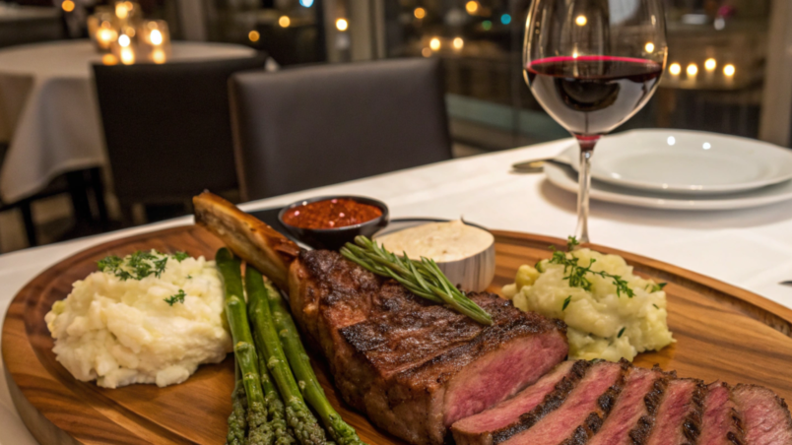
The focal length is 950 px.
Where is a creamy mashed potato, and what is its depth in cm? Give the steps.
Position in the image: (142, 325)
Edge pixels: (55, 341), (223, 307)
Size in the image = sqrt((223 - 55)**2 + (341 - 307)**2) = 171 px
Physical size ~ 10.6 cm
Depth = focal length * physical size / size in the image = 950 * 10.6 / 171 = 58.9 cm
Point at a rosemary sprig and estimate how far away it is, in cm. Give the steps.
Position in the image: (414, 277)
Edge pixels: (345, 244), (491, 317)
Size in the image = sqrt((491 - 345)**2 + (317 - 244)**2) = 163 px
Physical size ~ 10.6 cm
Depth = focal length * physical size / size in the image = 950 * 10.6 / 163 = 61.8 cm
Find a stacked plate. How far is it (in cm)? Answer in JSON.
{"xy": [688, 171], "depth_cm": 95.4}
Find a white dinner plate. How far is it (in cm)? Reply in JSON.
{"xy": [692, 201], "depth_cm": 85.3}
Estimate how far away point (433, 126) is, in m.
1.32
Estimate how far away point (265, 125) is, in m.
1.16
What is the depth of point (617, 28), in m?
0.66
